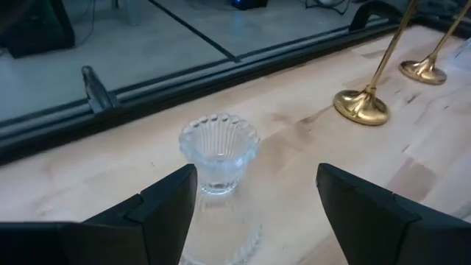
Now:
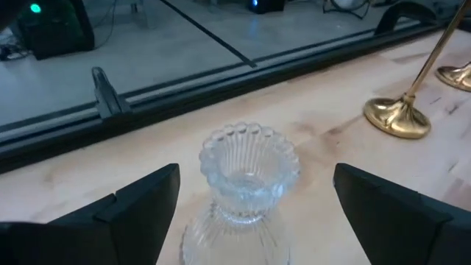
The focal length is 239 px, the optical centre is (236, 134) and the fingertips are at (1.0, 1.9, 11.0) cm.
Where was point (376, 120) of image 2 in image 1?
[344, 110]
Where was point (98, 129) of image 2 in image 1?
[92, 122]
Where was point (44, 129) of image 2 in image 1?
[40, 124]
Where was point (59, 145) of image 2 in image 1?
[56, 138]
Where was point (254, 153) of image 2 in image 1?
[225, 137]
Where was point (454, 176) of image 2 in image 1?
[407, 155]
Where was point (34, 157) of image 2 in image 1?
[31, 150]
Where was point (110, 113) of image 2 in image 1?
[102, 108]
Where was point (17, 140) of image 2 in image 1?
[15, 136]
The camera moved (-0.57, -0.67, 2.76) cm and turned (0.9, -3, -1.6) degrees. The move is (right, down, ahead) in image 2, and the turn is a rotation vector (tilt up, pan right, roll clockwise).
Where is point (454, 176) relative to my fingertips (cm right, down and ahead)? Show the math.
Same point in image 1: (407, 155)
Lens distortion: small
Corrected for the turn = (407, 155) rotated by (-0.9, 3, 1.6) degrees = (426, 165)
Disparity in x = 426 − 454 = -28 px
Pixels from centre = 426 − 236 = 190 px
Depth = (focal length × move right − pixels from centre × move ahead) ÷ disparity = (239 × (-0.57) − 190 × 2.76) ÷ (-28) = (-136.23 − 524.4) ÷ (-28) = -660.63 ÷ (-28) = 23.6 cm
Right of the camera ≈ 21.8 cm
Down from the camera ≈ 4.2 cm
From the fingertips = (right, down, depth) − fingertips = (21.8, 4.2, 23.6) − (1.0, 1.9, 11.0) = (20.8, 2.3, 12.6) cm
Is that point where the fingertips would close? no
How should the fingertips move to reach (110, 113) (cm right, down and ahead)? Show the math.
Same point in image 1: (102, 108)
Lens distortion: small
Corrected for the turn = (102, 108) rotated by (-0.9, 3, 1.6) degrees = (119, 109)
Disparity in x = 119 − 110 = 9 px, too small to triangulate
Depth ≈ 22.3 cm
Right of the camera = (x − centre x) × depth ÷ focal length = (110 − 236) × 22.3 ÷ 239 = -11.8 cm
Down from the camera = (y − centre y) × depth ÷ focal length = (113 − 134) × 22.3 ÷ 239 = -2.0 cm
From the fingertips = (right, down, depth) − fingertips = (-11.8, -2.0, 22.3) − (1.0, 1.9, 11.0) = (-12.8, -3.9, 11.3) cm
Is that point where the fingertips would close? no
